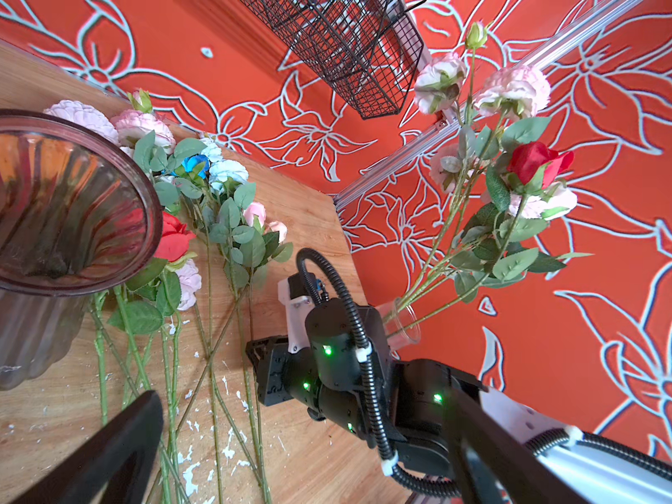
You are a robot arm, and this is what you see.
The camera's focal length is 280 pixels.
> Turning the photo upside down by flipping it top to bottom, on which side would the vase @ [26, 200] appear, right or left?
Left
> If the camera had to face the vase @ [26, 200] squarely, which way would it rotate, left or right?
Left
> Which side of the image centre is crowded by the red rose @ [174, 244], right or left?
Left
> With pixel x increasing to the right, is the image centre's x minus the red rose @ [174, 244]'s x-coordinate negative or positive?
Positive
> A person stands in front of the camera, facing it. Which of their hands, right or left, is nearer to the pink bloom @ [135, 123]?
Right
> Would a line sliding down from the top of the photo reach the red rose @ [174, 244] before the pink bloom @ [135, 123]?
No
